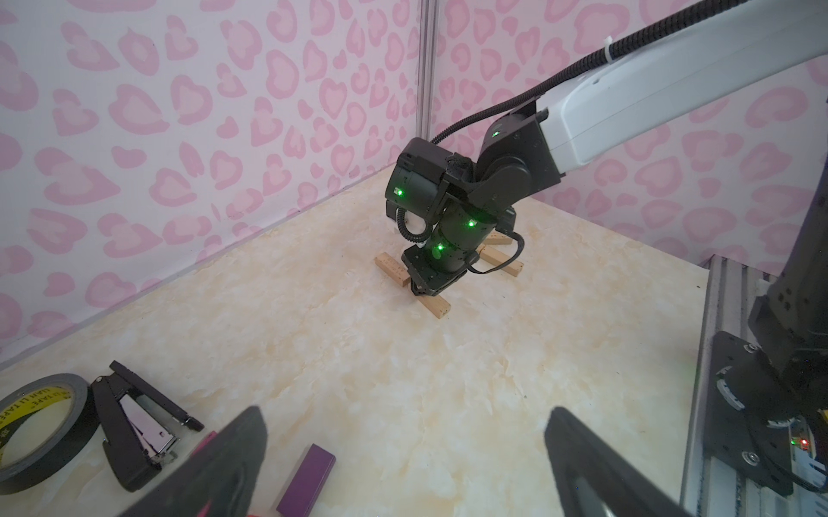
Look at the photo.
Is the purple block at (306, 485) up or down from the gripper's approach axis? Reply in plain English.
To aim directly at the purple block at (306, 485), the end effector must shift, in its own frame, down.
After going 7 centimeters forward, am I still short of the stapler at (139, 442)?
Yes.
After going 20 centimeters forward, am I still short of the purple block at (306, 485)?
No.
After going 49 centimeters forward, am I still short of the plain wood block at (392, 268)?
No.
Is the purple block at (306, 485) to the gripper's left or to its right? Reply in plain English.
To bring the tool in line with the purple block at (306, 485), nudge it left.
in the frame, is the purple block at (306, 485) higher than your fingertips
No.
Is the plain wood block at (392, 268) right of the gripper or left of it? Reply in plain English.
To grasp the plain wood block at (392, 268), the jaws have to slide left.
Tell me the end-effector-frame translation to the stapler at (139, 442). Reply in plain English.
The TCP reaches the stapler at (139, 442) after a tool-frame translation of 0.283 meters to the left, 0.218 meters down and 0.129 meters forward.
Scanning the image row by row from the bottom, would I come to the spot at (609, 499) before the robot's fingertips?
Yes.
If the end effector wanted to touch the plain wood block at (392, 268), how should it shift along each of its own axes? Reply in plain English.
In the end effector's own frame, reaching the plain wood block at (392, 268) takes a move of 0.022 meters to the left, 0.161 meters down and 0.387 meters forward.
